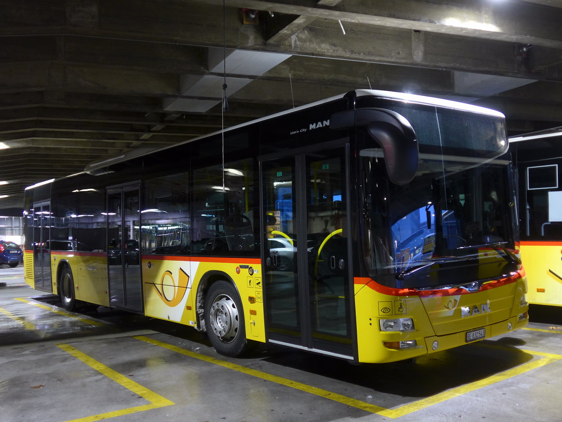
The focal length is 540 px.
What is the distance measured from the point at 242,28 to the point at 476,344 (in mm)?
5896

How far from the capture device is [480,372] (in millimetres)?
6234

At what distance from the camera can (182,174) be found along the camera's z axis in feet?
28.1

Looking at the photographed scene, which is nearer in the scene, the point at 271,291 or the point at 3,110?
the point at 271,291

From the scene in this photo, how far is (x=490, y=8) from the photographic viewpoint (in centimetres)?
872

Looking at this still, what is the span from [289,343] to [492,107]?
10.6 m

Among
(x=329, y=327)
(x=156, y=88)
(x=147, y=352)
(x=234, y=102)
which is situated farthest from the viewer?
(x=234, y=102)

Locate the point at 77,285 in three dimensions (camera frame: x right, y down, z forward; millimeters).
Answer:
(-4582, 1686, 12281)

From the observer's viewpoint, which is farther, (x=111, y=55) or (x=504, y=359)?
(x=111, y=55)

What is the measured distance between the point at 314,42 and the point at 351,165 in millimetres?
4369

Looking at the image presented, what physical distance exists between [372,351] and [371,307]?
0.44m

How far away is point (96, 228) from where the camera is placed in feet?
36.4

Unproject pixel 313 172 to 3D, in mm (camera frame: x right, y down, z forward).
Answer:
(365, -433, 6094)

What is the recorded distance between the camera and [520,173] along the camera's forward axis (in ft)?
29.8

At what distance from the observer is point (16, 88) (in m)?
10.2

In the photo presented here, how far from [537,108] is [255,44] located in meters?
9.80

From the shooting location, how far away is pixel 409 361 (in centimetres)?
678

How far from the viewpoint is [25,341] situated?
9344mm

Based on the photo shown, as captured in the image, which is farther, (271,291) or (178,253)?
(178,253)

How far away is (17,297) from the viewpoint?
54.5 ft

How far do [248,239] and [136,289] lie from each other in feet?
11.8

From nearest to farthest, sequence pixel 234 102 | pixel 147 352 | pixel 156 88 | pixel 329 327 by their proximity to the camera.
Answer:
pixel 329 327 → pixel 147 352 → pixel 156 88 → pixel 234 102

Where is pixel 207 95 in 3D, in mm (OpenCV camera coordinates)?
(-1590, -2488, 11727)
